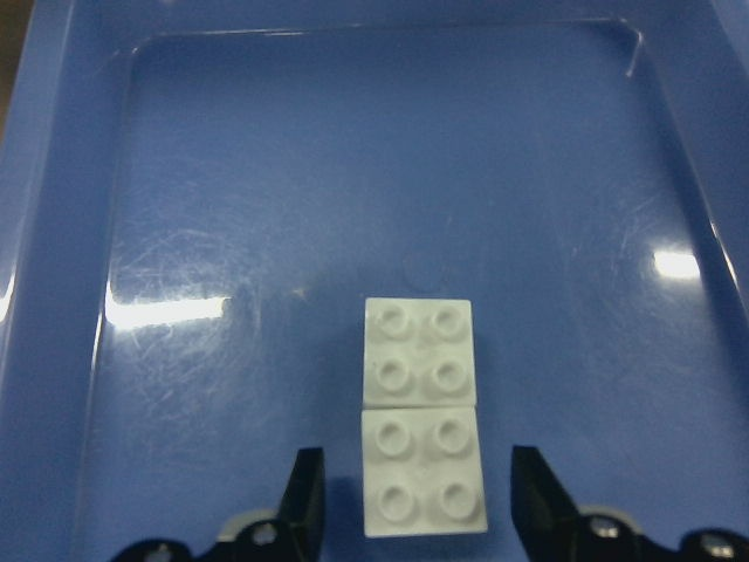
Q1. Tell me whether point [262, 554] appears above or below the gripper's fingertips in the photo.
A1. below

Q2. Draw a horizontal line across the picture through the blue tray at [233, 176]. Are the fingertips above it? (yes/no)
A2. no

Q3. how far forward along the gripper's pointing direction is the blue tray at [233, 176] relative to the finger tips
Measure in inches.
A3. about 2.1in

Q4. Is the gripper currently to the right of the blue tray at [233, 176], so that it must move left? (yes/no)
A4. yes

